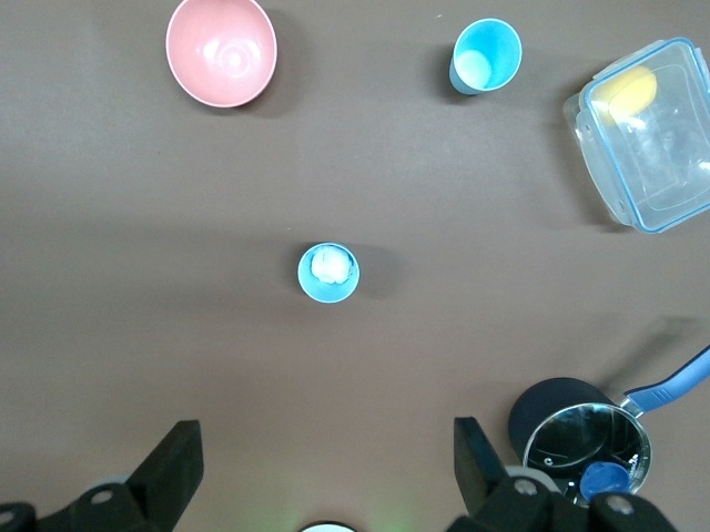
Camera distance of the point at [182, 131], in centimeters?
59.8 cm.

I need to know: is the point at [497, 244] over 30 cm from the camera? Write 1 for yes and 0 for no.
1

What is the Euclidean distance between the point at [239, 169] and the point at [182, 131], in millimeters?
93 mm.

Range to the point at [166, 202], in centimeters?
62.0 cm.

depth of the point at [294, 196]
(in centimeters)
61.2 cm.

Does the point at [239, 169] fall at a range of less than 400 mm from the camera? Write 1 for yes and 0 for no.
0

